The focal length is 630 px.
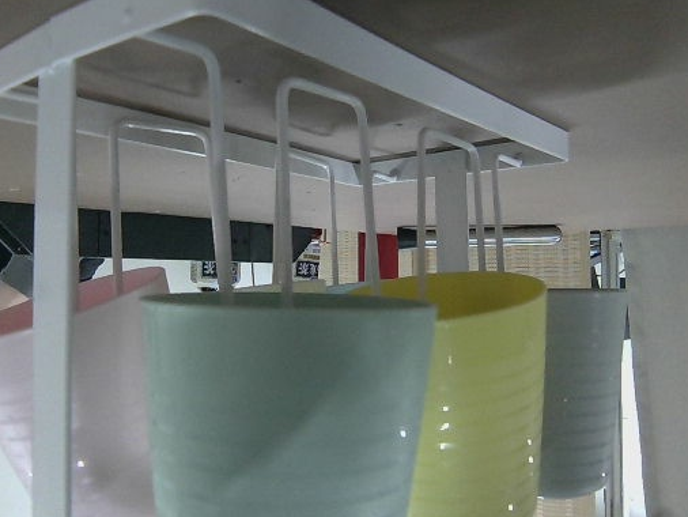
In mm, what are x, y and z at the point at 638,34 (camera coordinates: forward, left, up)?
(187, -87, 66)

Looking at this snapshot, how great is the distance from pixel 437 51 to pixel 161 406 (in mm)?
133

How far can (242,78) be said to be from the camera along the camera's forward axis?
22.6 cm

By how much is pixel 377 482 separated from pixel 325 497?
0.013 m

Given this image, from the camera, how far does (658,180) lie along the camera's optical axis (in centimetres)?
45.1

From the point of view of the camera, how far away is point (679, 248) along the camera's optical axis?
1.333 metres

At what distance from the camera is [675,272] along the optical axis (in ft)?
4.383

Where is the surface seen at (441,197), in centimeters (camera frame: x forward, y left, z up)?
(35.2, -5.4, 3.4)

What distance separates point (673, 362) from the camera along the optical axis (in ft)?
4.386

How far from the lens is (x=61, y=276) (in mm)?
167

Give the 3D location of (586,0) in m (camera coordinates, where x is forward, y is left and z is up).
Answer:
(0.164, -0.063, 0.067)

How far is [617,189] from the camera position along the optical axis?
0.495 meters

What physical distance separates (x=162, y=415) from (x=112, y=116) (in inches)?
6.21

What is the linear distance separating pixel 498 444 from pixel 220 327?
109 millimetres

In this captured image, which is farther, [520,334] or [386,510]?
[520,334]

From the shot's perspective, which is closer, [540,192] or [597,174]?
[597,174]

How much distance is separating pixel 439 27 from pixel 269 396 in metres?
0.115

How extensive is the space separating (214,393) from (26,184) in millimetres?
401

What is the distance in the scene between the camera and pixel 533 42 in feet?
0.630

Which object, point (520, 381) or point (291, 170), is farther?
point (291, 170)

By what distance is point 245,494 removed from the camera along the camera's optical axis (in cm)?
13.3

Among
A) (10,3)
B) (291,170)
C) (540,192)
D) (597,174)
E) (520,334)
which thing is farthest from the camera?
(540,192)

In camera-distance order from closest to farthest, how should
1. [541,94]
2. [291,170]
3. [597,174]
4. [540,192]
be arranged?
1. [541,94]
2. [291,170]
3. [597,174]
4. [540,192]
